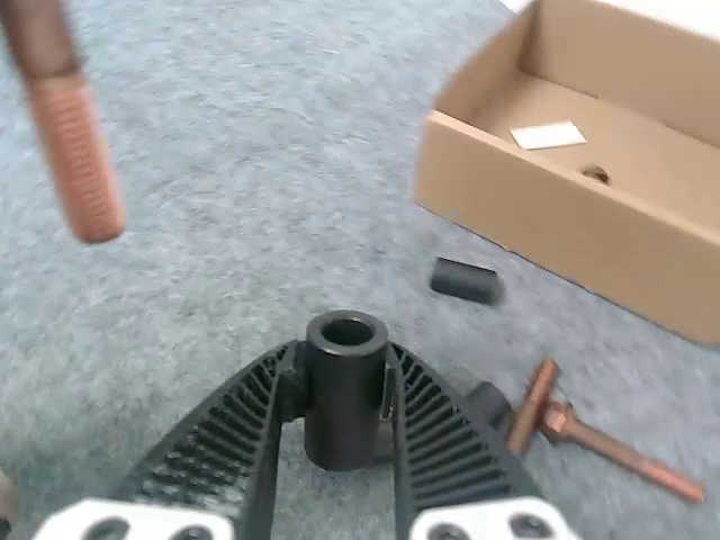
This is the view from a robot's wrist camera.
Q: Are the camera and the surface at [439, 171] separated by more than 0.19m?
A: Yes.
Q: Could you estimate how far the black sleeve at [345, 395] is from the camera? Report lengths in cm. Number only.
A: 11.8
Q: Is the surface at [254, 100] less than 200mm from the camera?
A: No.
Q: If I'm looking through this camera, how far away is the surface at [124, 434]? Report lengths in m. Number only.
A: 0.230
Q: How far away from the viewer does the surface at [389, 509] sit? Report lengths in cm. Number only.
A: 22.0
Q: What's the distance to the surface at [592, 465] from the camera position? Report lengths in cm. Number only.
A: 23.7
